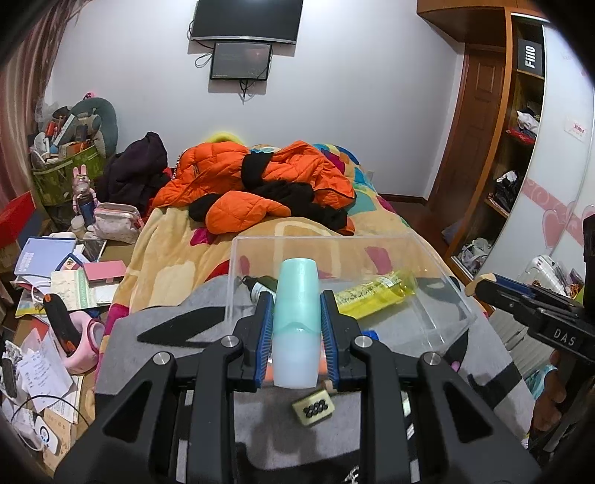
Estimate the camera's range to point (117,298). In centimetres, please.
44.3 cm
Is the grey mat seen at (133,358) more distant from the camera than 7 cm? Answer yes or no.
yes
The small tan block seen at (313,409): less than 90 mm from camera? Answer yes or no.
no
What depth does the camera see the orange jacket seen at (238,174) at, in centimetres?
66.9 cm
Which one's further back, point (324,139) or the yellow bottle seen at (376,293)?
point (324,139)
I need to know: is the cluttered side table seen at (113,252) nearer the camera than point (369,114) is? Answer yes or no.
yes
